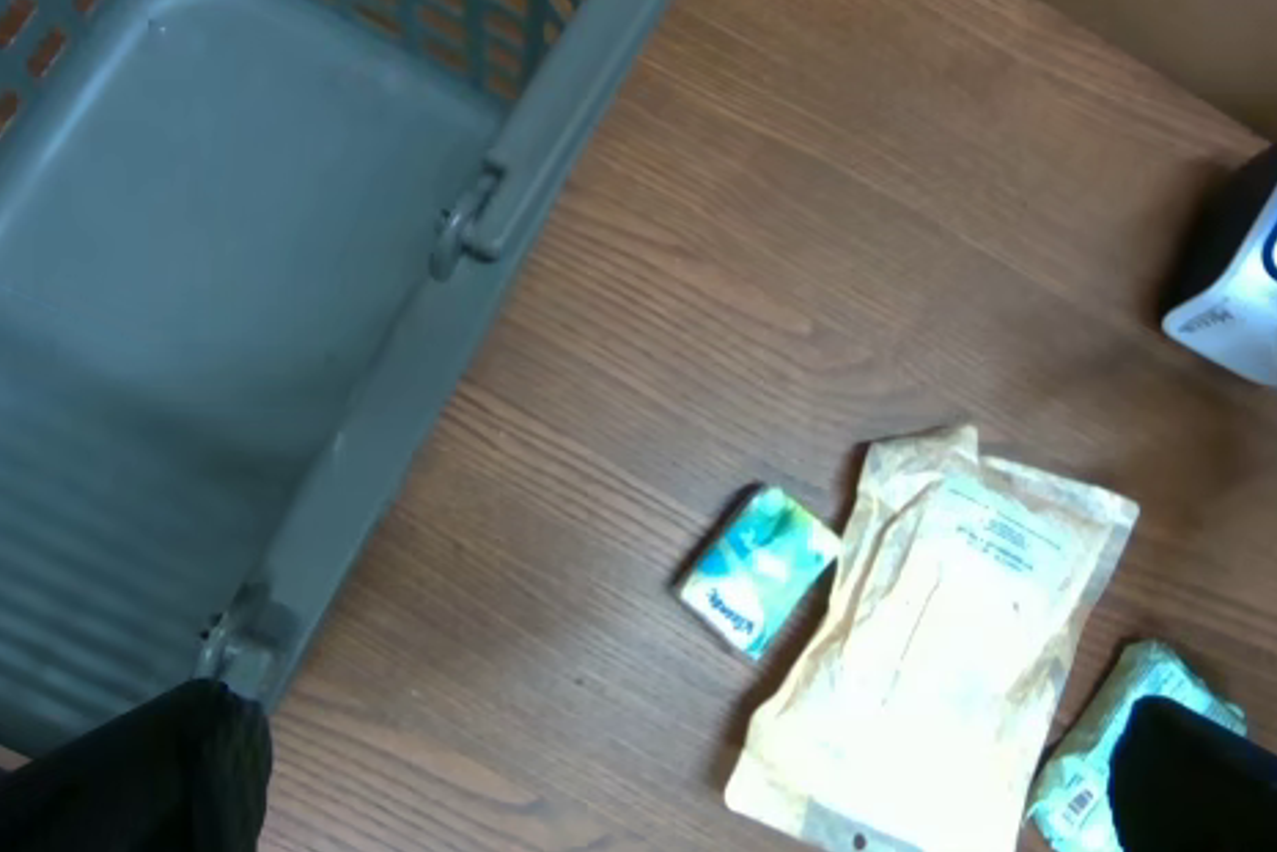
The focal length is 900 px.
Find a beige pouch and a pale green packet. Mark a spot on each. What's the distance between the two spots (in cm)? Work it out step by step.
Beige pouch: pixel (899, 732), depth ≈ 43.6 cm
Pale green packet: pixel (770, 553), depth ≈ 44.0 cm
Offset in the image plane ≈ 10.8 cm
Depth offset = 44.0 - 43.6 = 0.4 cm
Straight-line distance = √(offset in the image plane² + depth offset²) = √(10.8² + 0.4²) = 10.8 cm
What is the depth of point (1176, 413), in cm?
51.5
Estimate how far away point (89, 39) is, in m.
0.410
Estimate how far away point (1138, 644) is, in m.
0.478
